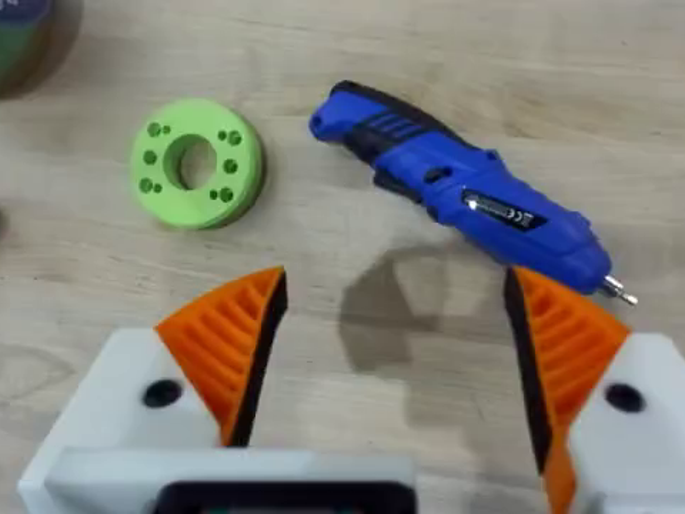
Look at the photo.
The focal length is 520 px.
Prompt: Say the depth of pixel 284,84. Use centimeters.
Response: I'd estimate 36.7 cm.

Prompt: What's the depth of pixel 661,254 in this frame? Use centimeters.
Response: I'd estimate 31.6 cm.

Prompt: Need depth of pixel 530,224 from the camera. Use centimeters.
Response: Around 28.6 cm.

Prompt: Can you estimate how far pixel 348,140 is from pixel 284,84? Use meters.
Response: Looks like 0.081 m.

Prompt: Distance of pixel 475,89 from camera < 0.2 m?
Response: No

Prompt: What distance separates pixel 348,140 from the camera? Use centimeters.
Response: I'd estimate 31.9 cm.

